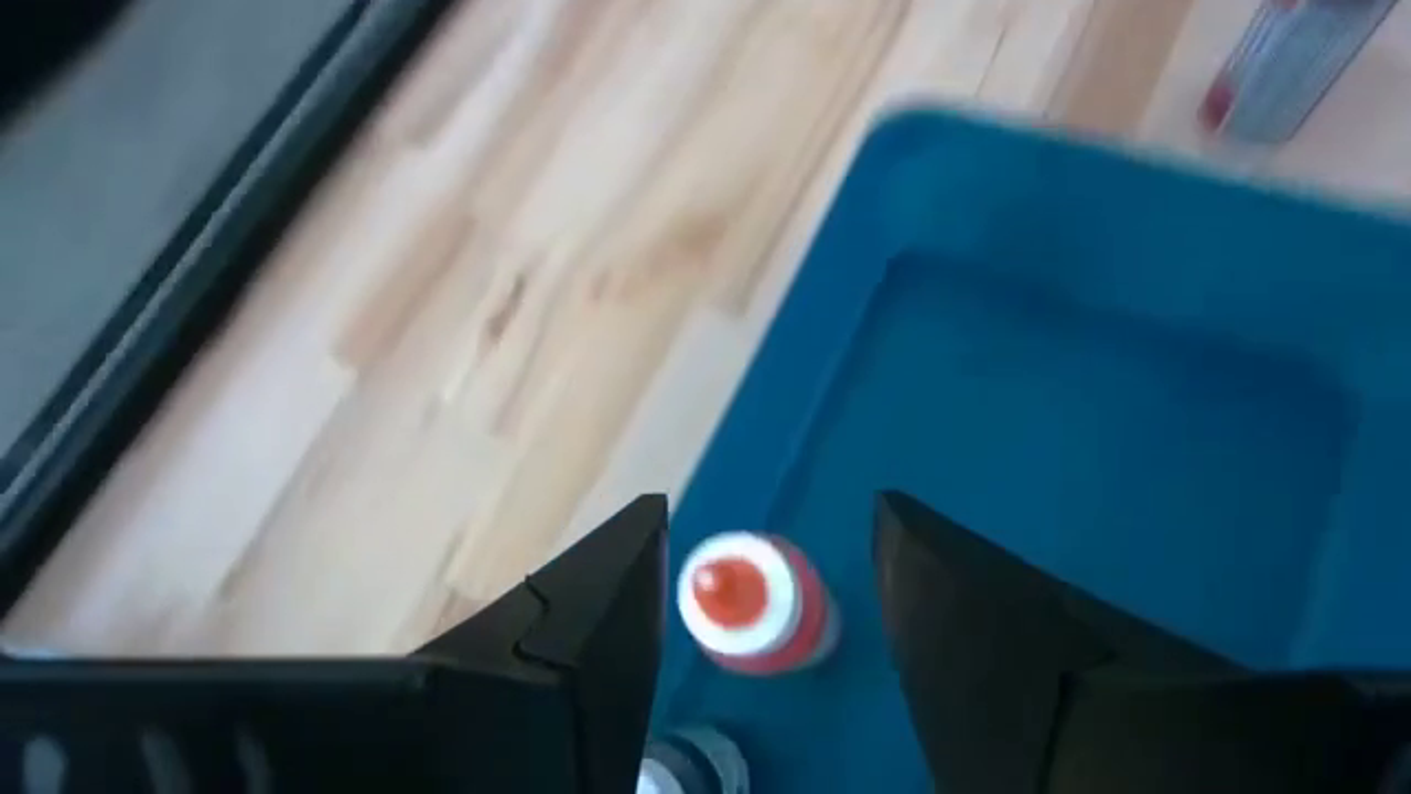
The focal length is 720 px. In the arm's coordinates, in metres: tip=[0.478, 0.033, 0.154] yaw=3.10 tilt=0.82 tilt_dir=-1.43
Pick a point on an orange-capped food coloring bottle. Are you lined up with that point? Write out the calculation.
Orange-capped food coloring bottle: pixel (757, 605)
Spot straight below the gripper: (805, 600)
Gap right in the picture ≈ -0.009 m
Gap up in the picture ≈ -0.002 m
Picture right, in the arm's axes = (cos(yaw), sin(yaw)) = (cos(3.10), sin(3.10)) = (-0.999, 0.042)
Picture up, in the arm's axes = (-sin(yaw), cos(yaw)) = (-0.042, -0.999)
Move = gap right × picture right + gap up × picture up = -0.009 × (-0.999, 0.042) + (-0.002) × (-0.042, -0.999) = (0.009, 0.002) m
Target = tip + move = (0.478, 0.033) + (0.009, 0.002) = (0.487, 0.035) m
Distance to move = √(0.009² + 0.002²) = 0.009 m
Lined up (within 0.02 m)? 0.009 < 0.02, so yes
